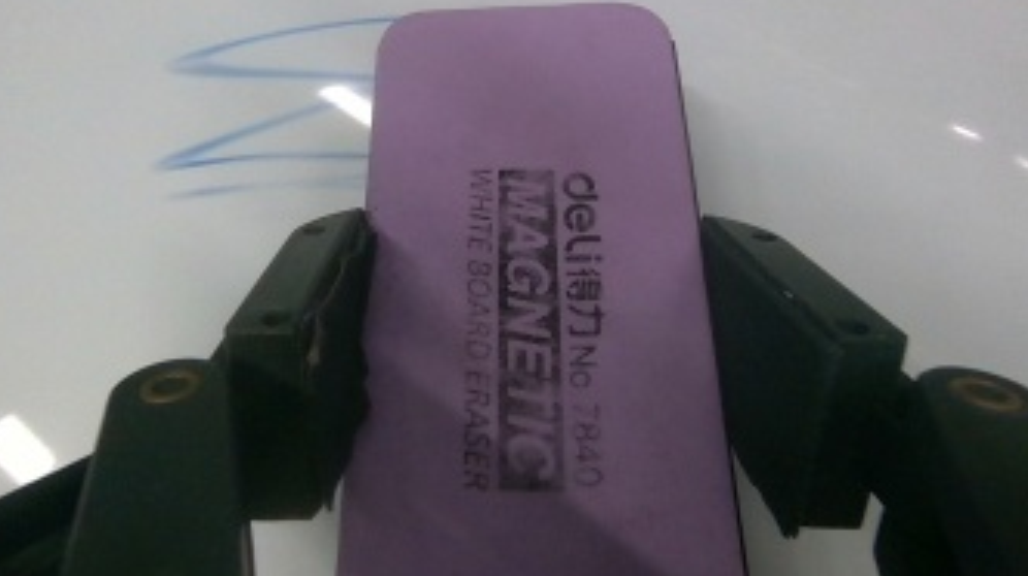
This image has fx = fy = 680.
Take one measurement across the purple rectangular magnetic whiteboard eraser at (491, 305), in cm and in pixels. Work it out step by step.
True size ≈ 4.4 cm
Edge pixels: (370, 305), (704, 305)
Size in pixels = 704 − 370 = 334 px
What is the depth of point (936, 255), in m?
0.124
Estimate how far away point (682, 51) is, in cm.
14.5
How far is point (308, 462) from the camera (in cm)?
7.2
